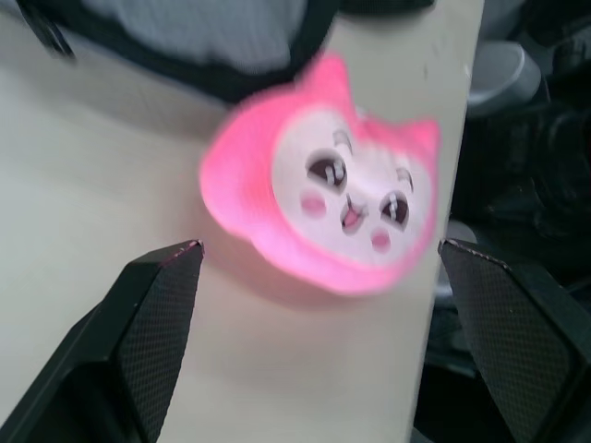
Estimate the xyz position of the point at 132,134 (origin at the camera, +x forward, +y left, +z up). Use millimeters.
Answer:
(154, 69, 37)

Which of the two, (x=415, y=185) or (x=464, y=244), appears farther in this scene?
(x=415, y=185)

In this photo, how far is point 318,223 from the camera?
129 millimetres

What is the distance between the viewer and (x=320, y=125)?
13.1cm

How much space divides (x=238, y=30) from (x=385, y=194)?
8.4 cm

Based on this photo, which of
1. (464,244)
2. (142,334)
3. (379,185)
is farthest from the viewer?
(379,185)

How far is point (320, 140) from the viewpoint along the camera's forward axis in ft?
0.42

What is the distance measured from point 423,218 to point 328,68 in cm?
7.4

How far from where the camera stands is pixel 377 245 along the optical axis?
0.440ft

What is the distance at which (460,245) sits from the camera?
0.10m

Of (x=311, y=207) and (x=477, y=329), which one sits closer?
(x=477, y=329)

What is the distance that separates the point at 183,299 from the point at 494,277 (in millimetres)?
71

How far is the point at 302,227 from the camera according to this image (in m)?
0.13

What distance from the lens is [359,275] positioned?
13.8 cm

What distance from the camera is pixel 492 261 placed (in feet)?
0.26

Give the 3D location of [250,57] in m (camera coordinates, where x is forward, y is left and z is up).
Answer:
(0.144, 0.018, 0.065)

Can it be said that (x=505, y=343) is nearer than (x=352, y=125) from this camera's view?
Yes

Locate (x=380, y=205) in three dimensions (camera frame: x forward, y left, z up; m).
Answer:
(0.133, -0.031, 0.005)

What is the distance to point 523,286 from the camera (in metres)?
0.07

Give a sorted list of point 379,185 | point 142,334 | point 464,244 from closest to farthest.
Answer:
1. point 142,334
2. point 464,244
3. point 379,185

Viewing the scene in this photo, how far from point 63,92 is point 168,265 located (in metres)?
0.12

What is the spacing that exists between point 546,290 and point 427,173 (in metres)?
0.09

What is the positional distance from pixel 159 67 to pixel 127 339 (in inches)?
4.69
